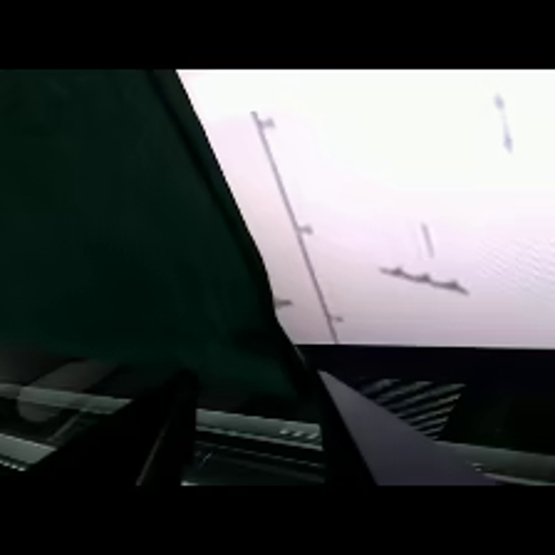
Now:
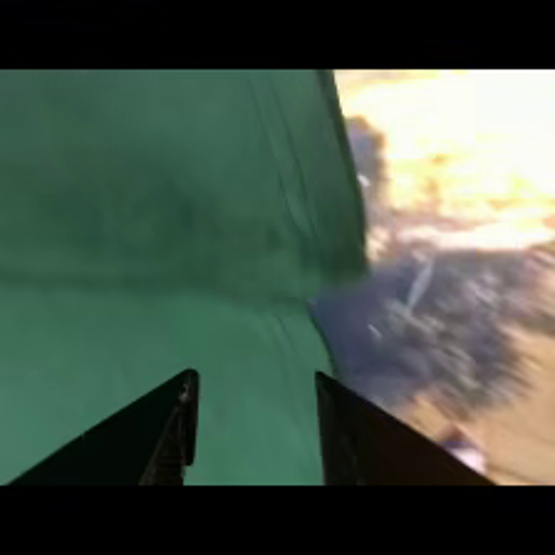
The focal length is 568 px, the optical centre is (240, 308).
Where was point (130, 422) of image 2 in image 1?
on the gripper
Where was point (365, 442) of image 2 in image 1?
on the gripper
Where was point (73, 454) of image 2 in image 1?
on the gripper
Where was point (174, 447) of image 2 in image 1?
on the gripper
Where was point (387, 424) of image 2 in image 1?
on the gripper
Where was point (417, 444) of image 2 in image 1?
on the gripper
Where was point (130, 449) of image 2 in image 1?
on the gripper
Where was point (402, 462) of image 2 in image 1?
on the gripper
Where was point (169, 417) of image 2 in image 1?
on the gripper
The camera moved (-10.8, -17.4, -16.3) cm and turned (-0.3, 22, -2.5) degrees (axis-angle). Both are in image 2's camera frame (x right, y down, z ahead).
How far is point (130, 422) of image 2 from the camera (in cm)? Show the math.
Same point in image 1: it moves with the camera, so can't triangulate
Depth by eye ≈ 12.6 cm
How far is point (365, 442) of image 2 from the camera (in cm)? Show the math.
Same point in image 1: it moves with the camera, so can't triangulate
Depth by eye ≈ 11.5 cm
